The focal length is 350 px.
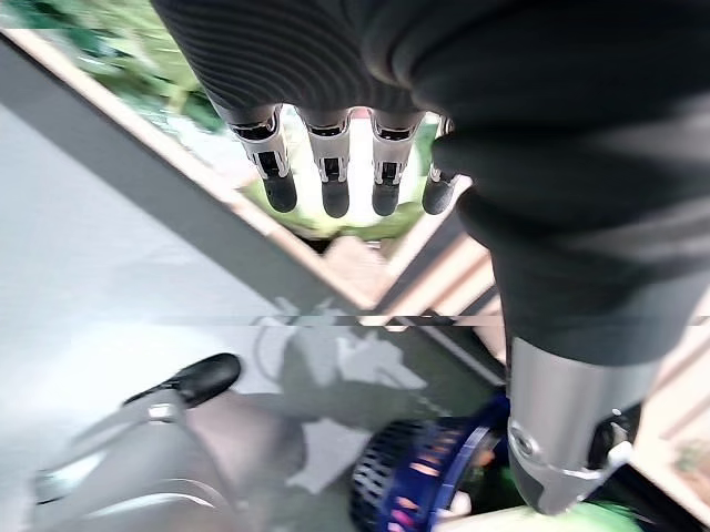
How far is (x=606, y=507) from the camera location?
49.3 cm

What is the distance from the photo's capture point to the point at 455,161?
0.211ft

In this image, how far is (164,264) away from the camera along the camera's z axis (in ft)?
2.193

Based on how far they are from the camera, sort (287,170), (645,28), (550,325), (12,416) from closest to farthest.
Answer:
1. (645,28)
2. (550,325)
3. (287,170)
4. (12,416)

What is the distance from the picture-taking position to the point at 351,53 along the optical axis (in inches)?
2.75

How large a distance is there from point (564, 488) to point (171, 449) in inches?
10.94

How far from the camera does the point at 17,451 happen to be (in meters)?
0.542

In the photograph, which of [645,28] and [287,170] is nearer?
[645,28]

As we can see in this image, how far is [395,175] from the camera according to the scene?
0.521ft

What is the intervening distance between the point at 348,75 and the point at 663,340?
79 mm

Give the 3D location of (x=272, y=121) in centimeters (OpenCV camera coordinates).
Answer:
(-3.1, -5.8, 12.1)

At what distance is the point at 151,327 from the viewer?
64.1 cm

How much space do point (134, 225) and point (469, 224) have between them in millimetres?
756

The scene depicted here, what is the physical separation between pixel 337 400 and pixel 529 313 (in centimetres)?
71.4

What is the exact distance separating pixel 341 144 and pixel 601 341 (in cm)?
12.0

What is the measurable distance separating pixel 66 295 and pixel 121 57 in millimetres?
513

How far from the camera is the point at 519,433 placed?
0.263 ft

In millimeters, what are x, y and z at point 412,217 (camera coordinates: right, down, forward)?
(36, -52, 252)

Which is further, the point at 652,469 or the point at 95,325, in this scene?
the point at 95,325

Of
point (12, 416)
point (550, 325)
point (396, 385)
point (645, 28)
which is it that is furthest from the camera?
point (396, 385)

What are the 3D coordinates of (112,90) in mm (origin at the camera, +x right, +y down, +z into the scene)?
(-185, -148, 257)

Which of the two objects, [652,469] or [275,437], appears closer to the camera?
[652,469]

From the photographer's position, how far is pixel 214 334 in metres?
0.676
